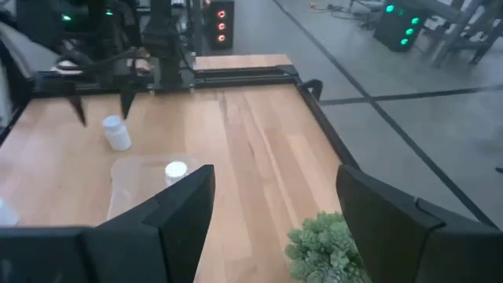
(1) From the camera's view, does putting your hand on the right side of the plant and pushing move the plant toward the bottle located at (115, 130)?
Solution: Yes.
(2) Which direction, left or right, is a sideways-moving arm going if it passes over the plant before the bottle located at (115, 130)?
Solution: Left.
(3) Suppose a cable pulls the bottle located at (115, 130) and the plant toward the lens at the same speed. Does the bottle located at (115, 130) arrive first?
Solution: No.
